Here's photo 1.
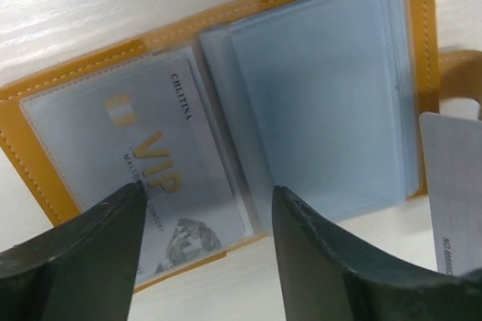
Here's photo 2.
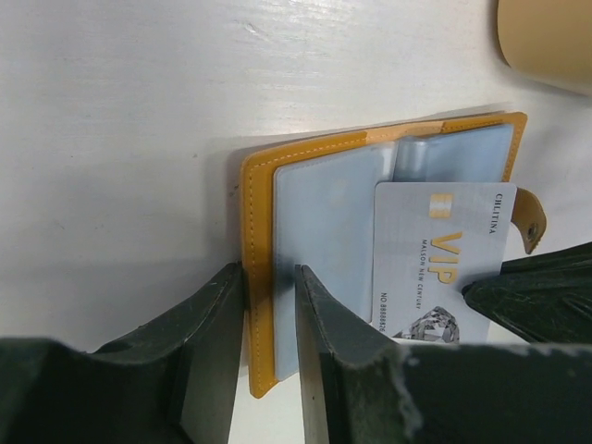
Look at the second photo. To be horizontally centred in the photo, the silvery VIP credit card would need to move left.
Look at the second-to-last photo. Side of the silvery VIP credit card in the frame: left.
